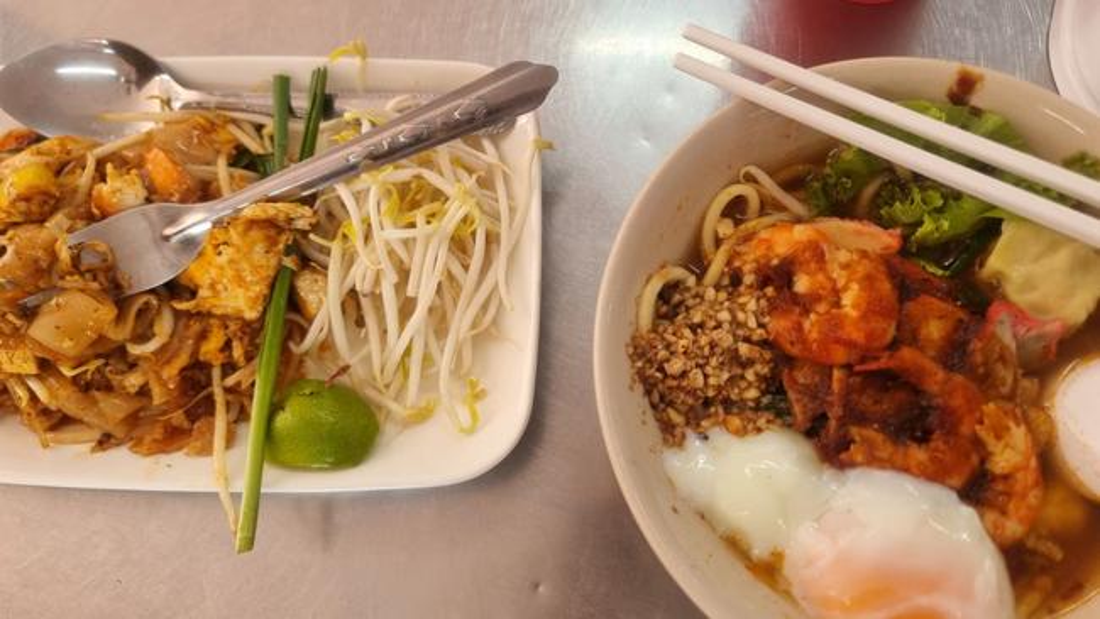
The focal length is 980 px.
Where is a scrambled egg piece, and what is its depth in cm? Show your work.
Location: (242, 261)
Edge pixels: (198, 310), (291, 205)
Span in the image = sqrt((291 - 198)^2 + (310 - 205)^2) = 140 px
Physical span: about 5.3 cm
Distance from the camera = focal length * physical span / span in the image = 980 * 5.3 / 140 = 37.1 cm
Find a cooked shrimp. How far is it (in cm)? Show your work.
Location: (1007, 474)
Edge pixels: (1004, 403), (1012, 543)
Span in the image = sqrt((1012 - 1004)^2 + (543 - 403)^2) = 140 px
Physical span: about 4.6 cm
Distance from the camera = focal length * physical span / span in the image = 980 * 4.6 / 140 = 32.2 cm
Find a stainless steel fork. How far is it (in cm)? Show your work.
Location: (393, 141)
Edge pixels: (75, 249), (555, 73)
Span in the image = sqrt((555 - 75)^2 + (249 - 73)^2) = 511 px
Physical span: about 19.4 cm
Distance from the camera = focal length * physical span / span in the image = 980 * 19.4 / 511 = 37.2 cm
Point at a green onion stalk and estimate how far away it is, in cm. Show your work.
Location: (273, 305)
Edge pixels: (242, 552), (313, 71)
Span in the image = sqrt((313 - 242)^2 + (552 - 71)^2) = 486 px
Physical span: about 18.0 cm
Distance from the camera = focal length * physical span / span in the image = 980 * 18.0 / 486 = 36.3 cm
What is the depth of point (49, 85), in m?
0.408
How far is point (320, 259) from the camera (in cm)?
39.2
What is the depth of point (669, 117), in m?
0.427
